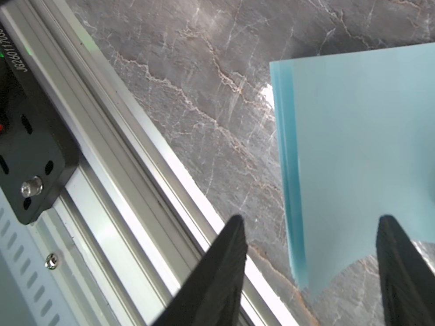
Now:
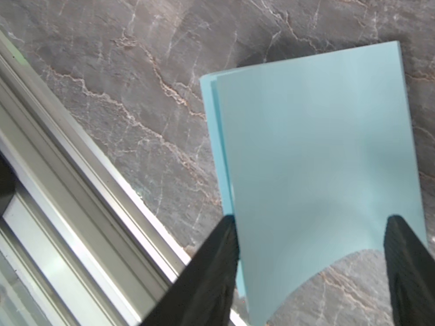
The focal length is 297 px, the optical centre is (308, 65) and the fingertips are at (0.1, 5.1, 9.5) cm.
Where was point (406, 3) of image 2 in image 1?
out of view
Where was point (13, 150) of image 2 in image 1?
[79, 127]
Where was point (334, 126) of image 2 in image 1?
[386, 118]
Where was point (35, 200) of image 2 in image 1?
[96, 173]
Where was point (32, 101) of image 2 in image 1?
[96, 85]
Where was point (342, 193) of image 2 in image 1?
[392, 183]
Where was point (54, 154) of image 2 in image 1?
[112, 133]
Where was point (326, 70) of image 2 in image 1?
[381, 65]
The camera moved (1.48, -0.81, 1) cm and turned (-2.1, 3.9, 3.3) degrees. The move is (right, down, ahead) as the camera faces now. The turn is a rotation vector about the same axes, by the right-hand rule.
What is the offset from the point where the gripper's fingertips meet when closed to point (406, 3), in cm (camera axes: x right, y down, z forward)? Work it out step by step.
In image 1: out of view, so can't triangulate
Depth ≈ 12.2 cm
Right of the camera ≈ 4.0 cm
Down from the camera ≈ -2.3 cm
Offset = (right, down, depth) − fingertips = (4.0, -2.3, 12.2) − (0.1, 5.1, 9.5) = (3.9, -7.4, 2.7) cm
Is that point where the fingertips would close? no
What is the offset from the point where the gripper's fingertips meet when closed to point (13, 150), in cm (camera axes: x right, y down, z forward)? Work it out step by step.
In image 1: (79, 127)
Lens distortion: small
With the camera's turn undone = (79, 127) rotated by (2.1, -3.9, -3.3) degrees = (51, 133)
Shift in x = 51 − 13 = 38 px
Pixels from centre = 51 − 308 = -257 px
Depth = (focal length × move right − pixels from centre × move ahead) ÷ shift = (297 × 1.48 − (-257) × 1) ÷ 38 = (439.56 − (-257)) ÷ 38 = 696.56 ÷ 38 = 18.3 cm
Right of the camera ≈ -18.3 cm
Down from the camera ≈ 5.0 cm
Offset = (right, down, depth) − fingertips = (-18.3, 5.0, 18.3) − (0.1, 5.1, 9.5) = (-18.4, -0.1, 8.8) cm
Is that point where the fingertips would close? no
